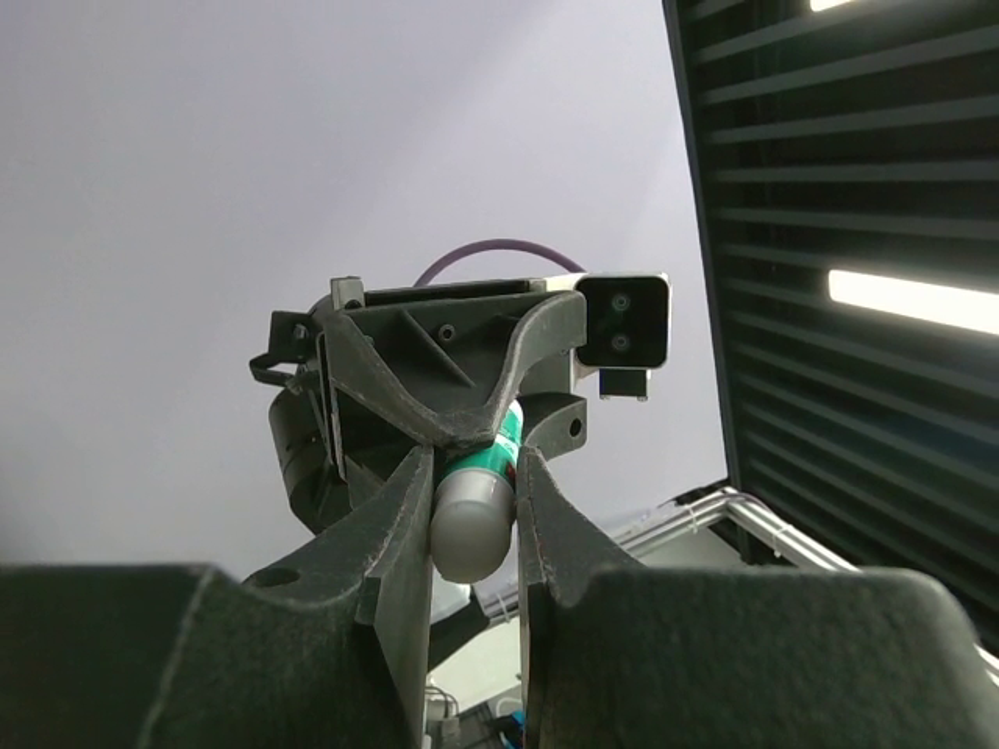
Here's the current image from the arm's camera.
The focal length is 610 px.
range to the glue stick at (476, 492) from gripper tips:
0.022 m
